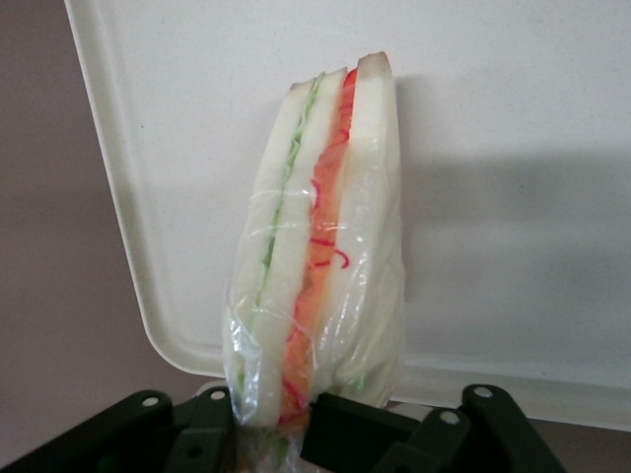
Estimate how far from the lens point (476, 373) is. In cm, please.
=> 22.1 centimeters.
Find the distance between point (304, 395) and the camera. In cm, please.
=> 11.2 centimeters.
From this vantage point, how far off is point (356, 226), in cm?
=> 12.4 centimeters.
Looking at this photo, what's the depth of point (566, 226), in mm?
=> 182 millimeters.
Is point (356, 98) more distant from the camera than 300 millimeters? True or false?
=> False.
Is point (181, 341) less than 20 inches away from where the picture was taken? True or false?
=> True.
